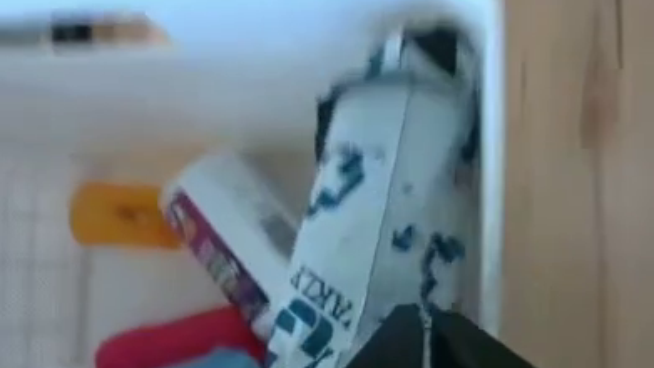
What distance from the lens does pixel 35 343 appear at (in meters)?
0.335

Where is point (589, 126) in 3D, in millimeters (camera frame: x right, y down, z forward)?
(164, -36, 328)

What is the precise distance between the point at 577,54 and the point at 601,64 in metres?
0.016

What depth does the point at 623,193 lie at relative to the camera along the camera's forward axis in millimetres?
313

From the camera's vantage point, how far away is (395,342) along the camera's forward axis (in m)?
0.085

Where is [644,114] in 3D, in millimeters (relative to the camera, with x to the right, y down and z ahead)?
(196, -43, 321)

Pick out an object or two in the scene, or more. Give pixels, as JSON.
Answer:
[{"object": "printed pouch", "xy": [372, 248]}]

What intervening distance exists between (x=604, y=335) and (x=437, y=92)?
0.225 m

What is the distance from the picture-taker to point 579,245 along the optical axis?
1.024 feet

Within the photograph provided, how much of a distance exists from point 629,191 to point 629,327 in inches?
3.20

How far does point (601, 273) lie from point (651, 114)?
10.3 centimetres

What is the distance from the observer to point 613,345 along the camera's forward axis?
29.5 centimetres

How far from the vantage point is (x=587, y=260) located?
30.9 centimetres

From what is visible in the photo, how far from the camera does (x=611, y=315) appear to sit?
0.981 feet

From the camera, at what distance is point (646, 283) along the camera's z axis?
29.8 cm
